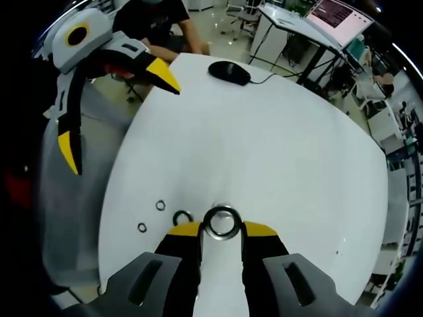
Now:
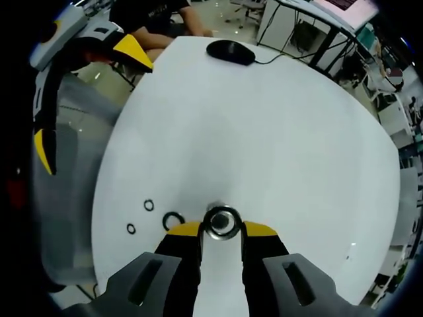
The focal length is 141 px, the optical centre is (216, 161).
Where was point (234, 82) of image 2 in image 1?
[232, 100]
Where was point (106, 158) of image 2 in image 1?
[117, 163]
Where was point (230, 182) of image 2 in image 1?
[230, 185]
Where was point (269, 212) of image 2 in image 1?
[262, 209]
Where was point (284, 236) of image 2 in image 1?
[276, 231]
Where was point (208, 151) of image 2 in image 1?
[212, 160]
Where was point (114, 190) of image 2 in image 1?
[126, 192]
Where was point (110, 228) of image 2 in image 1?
[120, 228]
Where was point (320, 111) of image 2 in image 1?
[306, 125]
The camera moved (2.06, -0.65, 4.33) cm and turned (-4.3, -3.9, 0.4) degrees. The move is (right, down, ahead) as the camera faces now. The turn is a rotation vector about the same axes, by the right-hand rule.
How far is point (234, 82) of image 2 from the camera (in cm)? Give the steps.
Same point in image 1: (232, 100)
Lens distortion: too large to triangulate
Depth ≈ 23.4 cm
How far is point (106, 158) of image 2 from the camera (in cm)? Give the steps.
Same point in image 1: (117, 163)
Lens distortion: too large to triangulate
Depth ≈ 20.0 cm
